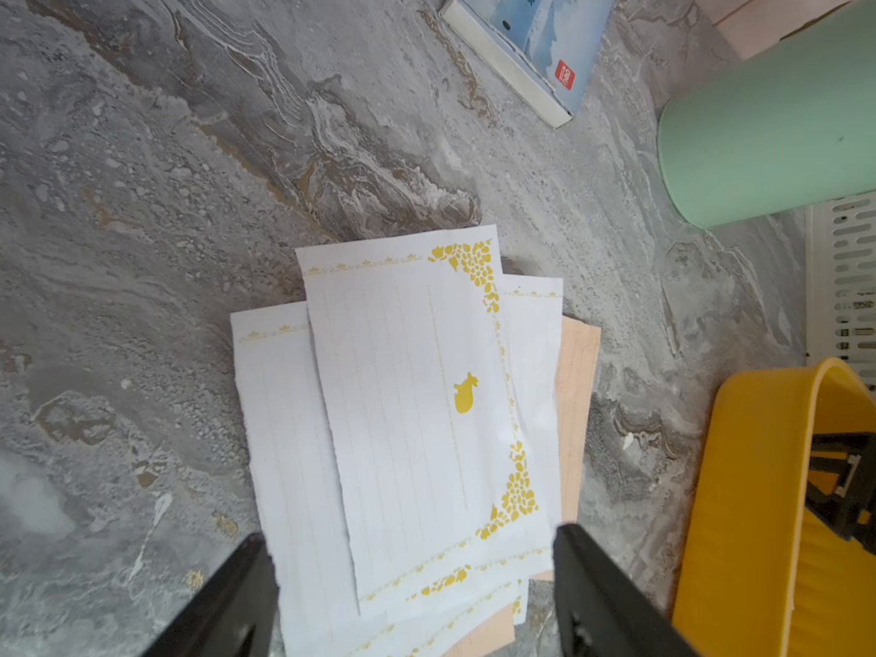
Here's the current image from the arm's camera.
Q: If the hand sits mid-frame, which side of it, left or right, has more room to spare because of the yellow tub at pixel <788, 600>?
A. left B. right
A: A
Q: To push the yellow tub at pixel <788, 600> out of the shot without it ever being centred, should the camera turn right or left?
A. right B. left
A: B
